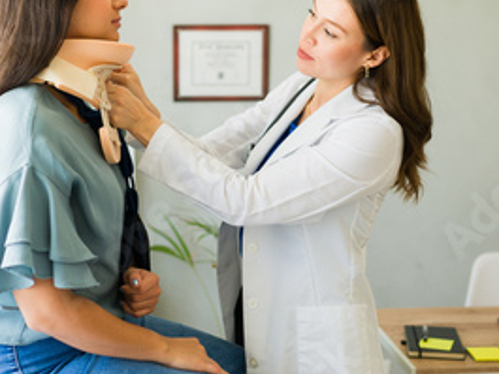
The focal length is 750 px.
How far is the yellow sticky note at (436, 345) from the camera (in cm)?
205.1
